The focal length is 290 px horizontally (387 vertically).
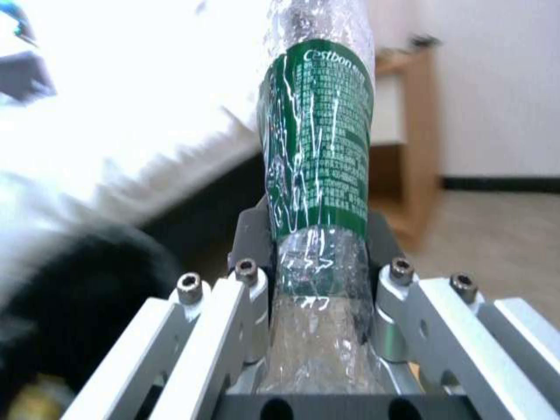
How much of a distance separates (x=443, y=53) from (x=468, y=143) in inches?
10.48

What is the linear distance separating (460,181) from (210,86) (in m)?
0.984

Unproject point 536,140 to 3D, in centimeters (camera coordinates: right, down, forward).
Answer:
(84.4, -17.3, 93.4)

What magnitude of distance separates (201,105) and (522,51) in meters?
0.986

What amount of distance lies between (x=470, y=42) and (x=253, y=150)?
30.72 inches

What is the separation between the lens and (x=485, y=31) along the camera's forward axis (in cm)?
92.1

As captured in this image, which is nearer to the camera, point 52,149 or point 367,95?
point 367,95

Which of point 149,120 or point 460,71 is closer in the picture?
point 149,120

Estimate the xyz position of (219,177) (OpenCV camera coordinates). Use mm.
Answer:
(-174, -71, 809)

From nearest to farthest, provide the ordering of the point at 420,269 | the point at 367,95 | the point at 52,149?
1. the point at 367,95
2. the point at 52,149
3. the point at 420,269

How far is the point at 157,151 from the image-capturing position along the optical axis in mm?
672

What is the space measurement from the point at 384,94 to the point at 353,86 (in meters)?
0.754

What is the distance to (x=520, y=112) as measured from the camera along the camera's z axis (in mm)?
935

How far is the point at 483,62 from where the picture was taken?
0.950 meters

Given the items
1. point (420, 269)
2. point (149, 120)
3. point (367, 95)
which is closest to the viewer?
point (367, 95)

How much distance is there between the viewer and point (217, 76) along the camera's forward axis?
825 millimetres

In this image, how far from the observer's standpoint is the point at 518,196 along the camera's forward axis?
3.362ft

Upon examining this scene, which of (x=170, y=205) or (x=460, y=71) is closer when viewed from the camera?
(x=170, y=205)

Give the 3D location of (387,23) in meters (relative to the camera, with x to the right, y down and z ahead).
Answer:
(0.411, -0.542, 1.094)

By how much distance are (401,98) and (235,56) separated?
1.556 ft

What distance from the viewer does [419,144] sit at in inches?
34.34

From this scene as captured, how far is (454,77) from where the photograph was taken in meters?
1.016

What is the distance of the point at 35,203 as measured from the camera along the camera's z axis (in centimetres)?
50.6
